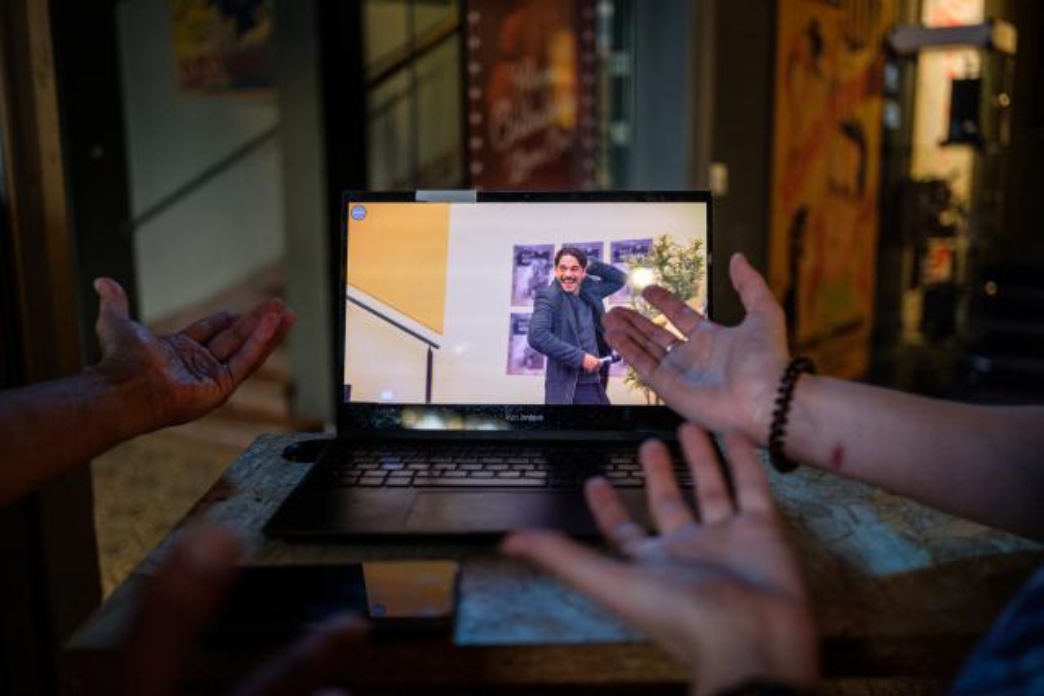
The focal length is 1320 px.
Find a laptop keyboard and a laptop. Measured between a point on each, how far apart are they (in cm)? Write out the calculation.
Laptop keyboard: at (483, 466), depth ≈ 100.8 cm
Laptop: at (491, 361), depth ≈ 108.3 cm
Offset across the image ≈ 8.0 cm
Depth offset = 108.3 - 100.8 = 7.5 cm
Total distance = sqrt(offset across the image^2 + depth offset^2) = sqrt(8.0^2 + 7.5^2) = 11.0 cm
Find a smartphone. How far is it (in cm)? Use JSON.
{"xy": [333, 597], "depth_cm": 82.8}
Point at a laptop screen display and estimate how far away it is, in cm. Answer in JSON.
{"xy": [506, 295], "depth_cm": 109.3}
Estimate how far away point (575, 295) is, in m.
1.085
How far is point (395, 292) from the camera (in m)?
1.088
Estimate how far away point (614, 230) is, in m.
1.095
